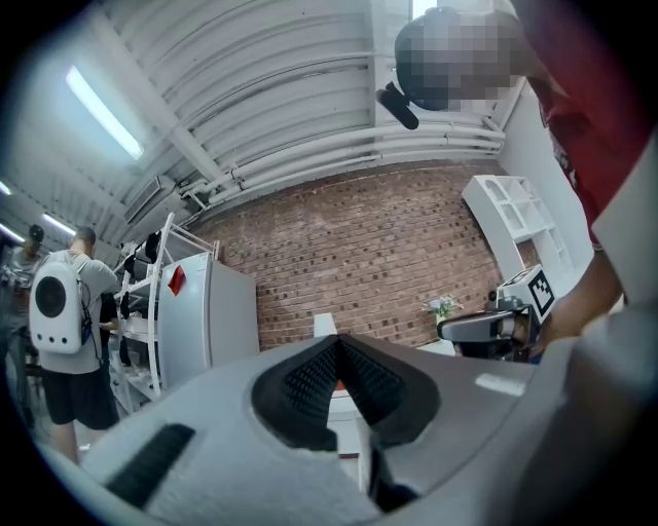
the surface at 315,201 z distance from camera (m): 1.5
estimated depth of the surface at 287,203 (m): 1.6
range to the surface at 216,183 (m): 1.3
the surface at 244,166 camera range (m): 1.3
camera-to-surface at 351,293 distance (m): 1.2
